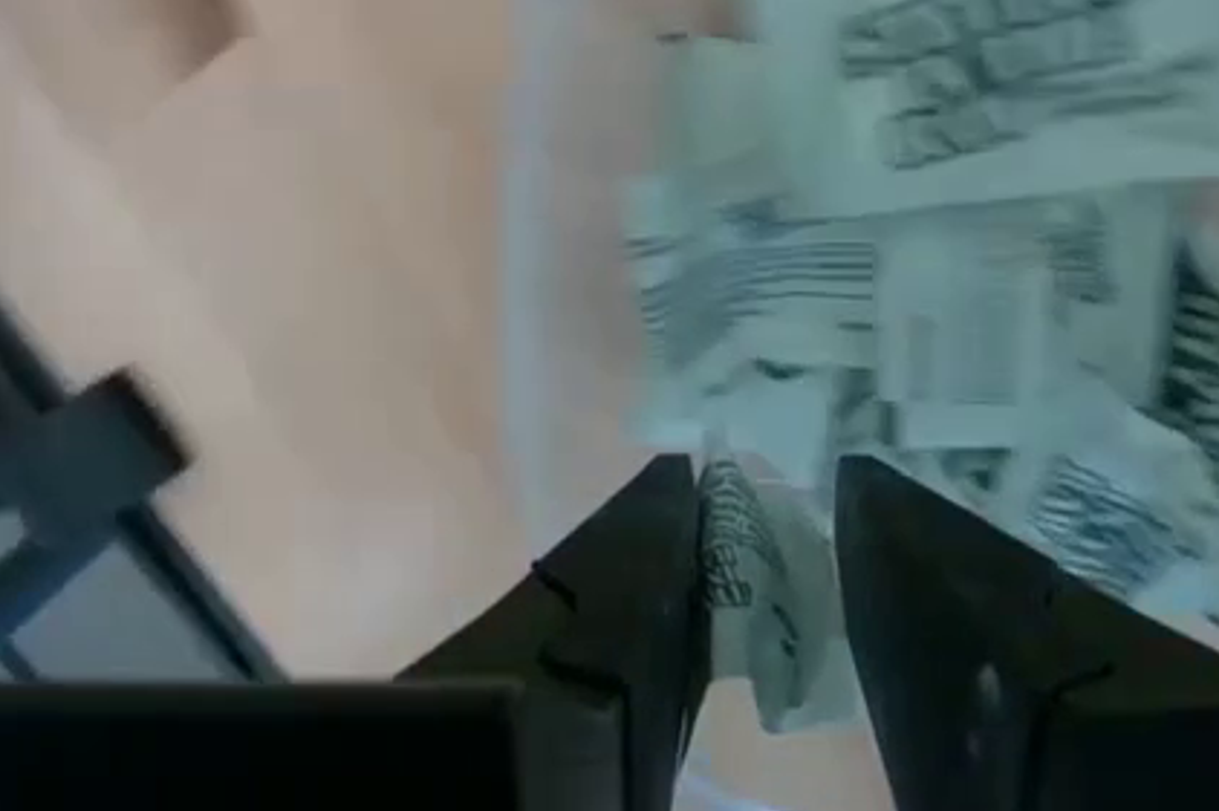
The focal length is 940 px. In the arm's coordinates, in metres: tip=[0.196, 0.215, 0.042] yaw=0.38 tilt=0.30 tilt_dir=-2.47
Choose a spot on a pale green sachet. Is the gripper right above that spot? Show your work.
Pale green sachet: pixel (1026, 41)
Going straight down, the gripper lands at: (819, 324)
Gap right in the image ≈ 0.023 m
Gap up in the image ≈ 0.049 m
Image right, in the arm's axes = (cos(yaw), sin(yaw)) = (cos(0.38), sin(0.38)) = (0.929, 0.371)
Image up, in the arm's axes = (-sin(yaw), cos(yaw)) = (-0.371, 0.929)
Move = gap right × image right + gap up × image up = 0.023 × (0.929, 0.371) + 0.049 × (-0.371, 0.929) = (0.003, 0.054) m
New position = tip + move = (0.196, 0.215) + (0.003, 0.054) = (0.199, 0.269) m
Length of the move = √(0.003² + 0.054²) = 0.054 m
Lined up (within 0.02 m)? 0.054 ≥ 0.02, so no
